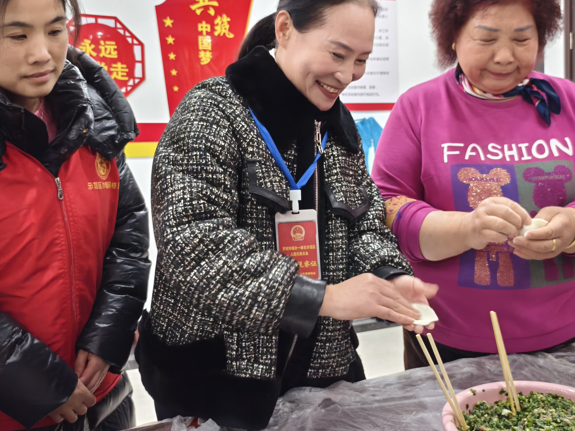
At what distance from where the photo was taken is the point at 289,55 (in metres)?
1.21

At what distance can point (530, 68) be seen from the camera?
5.02 feet

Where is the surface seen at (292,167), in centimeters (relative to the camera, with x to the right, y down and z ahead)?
(1, -10, 122)

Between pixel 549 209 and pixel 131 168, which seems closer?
pixel 549 209

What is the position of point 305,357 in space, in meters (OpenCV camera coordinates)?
(0.04, 0.32, 1.30)

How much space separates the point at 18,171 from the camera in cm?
134

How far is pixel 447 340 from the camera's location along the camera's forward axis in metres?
1.58

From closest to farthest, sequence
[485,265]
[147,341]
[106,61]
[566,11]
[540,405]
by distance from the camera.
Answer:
[540,405]
[147,341]
[485,265]
[106,61]
[566,11]

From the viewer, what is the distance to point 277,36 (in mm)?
1239

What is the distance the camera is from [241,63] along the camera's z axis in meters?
1.20

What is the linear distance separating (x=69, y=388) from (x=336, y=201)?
0.74 m

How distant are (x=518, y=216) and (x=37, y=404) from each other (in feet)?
3.81

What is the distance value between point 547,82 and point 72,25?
129 cm

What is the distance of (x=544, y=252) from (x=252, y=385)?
0.78m

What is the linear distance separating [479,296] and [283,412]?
63 centimetres

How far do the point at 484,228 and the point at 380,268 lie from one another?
0.29 m

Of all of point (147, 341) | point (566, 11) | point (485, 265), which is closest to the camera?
point (147, 341)

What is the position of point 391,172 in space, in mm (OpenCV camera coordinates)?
(292, -121, 1593)

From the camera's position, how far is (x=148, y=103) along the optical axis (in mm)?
3365

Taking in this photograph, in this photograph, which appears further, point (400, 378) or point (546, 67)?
point (546, 67)

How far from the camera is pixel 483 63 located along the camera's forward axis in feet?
4.99

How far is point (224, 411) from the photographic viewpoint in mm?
1134

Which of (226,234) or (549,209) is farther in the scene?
(549,209)
